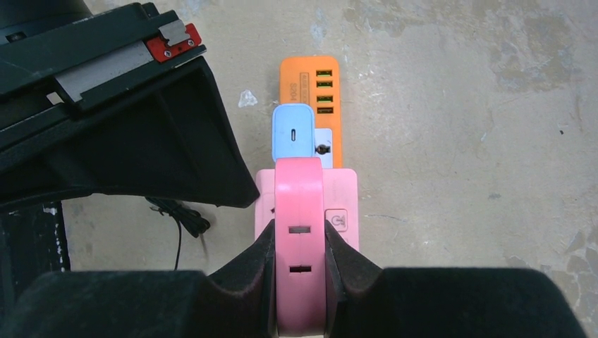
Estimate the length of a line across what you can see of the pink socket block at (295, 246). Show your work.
True span ≈ 1.6 cm
Endpoints: (275, 247), (324, 246)
Apparent span = √((324 − 275)² + (247 − 246)²) = 49 px
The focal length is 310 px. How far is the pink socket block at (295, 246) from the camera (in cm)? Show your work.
Depth = focal length × true span ÷ apparent span = 310 × 1.6 ÷ 49 = 10.1 cm
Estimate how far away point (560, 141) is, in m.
0.270
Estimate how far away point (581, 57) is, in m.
0.280
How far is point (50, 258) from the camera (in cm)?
25.7
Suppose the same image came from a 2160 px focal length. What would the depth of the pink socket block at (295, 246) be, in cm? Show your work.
Depth = focal length × true span ÷ apparent span = 2160 × 1.6 ÷ 49 = 70.5 cm
